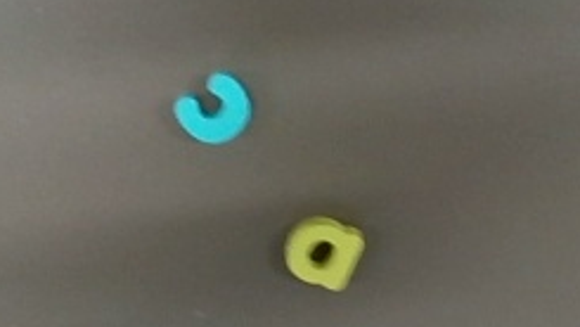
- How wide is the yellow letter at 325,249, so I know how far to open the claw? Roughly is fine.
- 3cm
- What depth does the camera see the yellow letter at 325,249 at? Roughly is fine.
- 35cm or so.
